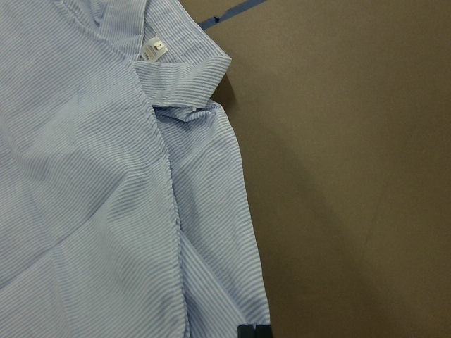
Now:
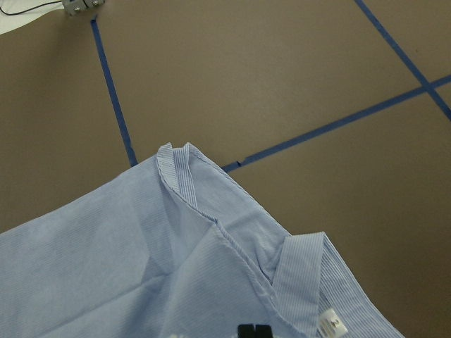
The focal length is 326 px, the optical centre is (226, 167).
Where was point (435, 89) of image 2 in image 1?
out of view
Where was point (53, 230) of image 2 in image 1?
out of view
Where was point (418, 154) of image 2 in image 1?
out of view
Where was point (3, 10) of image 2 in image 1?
out of view
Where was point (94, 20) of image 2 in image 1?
out of view
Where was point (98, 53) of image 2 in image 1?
out of view
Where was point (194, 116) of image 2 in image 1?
out of view
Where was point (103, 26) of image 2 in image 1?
out of view
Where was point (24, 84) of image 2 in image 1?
out of view
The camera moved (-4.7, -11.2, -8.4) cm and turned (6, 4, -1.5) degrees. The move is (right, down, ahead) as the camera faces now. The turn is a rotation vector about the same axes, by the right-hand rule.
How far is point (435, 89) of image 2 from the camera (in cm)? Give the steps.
In image 1: out of view, so can't triangulate
Estimated depth ≈ 41.8 cm
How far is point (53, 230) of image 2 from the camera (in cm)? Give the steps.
In image 1: out of view, so can't triangulate
Estimated depth ≈ 40.0 cm
